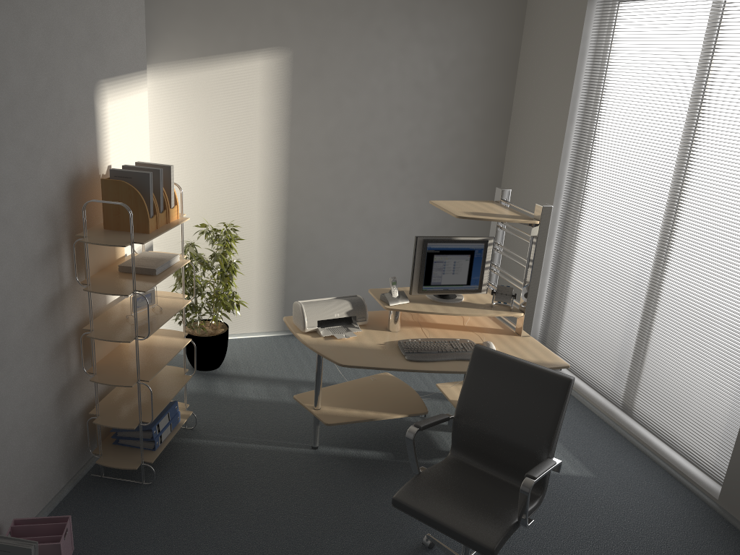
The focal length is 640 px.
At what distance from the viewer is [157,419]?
3.65 metres

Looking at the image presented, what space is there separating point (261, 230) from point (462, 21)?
2333mm

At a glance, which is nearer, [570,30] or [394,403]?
[394,403]

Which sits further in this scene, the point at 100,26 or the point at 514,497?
the point at 100,26

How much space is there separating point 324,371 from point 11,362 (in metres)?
2.45

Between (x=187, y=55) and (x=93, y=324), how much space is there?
220 cm

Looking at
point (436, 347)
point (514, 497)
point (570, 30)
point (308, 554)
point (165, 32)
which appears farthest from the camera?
point (570, 30)

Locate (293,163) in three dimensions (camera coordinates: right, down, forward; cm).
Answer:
(-60, -90, 508)

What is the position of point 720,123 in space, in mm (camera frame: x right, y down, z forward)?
(1995, -873, 3645)

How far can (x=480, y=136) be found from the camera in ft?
18.2

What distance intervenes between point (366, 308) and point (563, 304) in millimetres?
1941

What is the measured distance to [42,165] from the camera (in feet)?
9.59

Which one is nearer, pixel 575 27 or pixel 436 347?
pixel 436 347

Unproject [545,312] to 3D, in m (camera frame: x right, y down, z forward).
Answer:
(1.46, 0.29, 5.31)

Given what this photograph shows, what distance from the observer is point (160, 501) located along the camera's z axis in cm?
340

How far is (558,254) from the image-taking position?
16.8 feet

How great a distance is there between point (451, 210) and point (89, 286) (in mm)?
2047

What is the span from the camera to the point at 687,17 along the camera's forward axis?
3987 millimetres

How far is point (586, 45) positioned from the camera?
4.69 m

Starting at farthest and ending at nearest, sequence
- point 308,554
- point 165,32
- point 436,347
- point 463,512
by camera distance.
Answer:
point 165,32 > point 436,347 > point 308,554 > point 463,512

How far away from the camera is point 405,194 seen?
549 centimetres

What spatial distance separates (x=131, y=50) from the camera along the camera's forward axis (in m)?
3.59

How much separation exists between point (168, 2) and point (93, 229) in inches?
79.9
